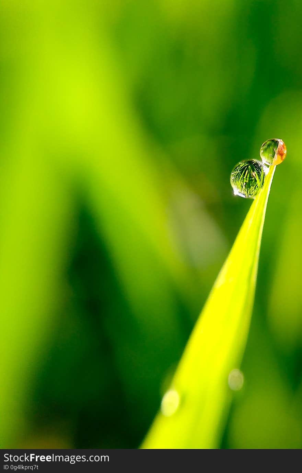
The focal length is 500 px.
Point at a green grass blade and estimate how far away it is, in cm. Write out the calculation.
Pixel: (216, 345)
Edges: (179, 448), (274, 166)
Apparent span = √((274 - 179)² + (448 - 166)²) = 298 px
Actual span ≈ 1.7 cm
Depth = focal length · actual span / apparent span = 500 · 1.7 / 298 = 2.9 cm
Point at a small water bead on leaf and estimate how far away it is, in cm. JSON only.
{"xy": [248, 178], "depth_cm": 3.3}
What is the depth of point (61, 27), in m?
0.043
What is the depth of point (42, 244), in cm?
3.9
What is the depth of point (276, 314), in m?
0.043
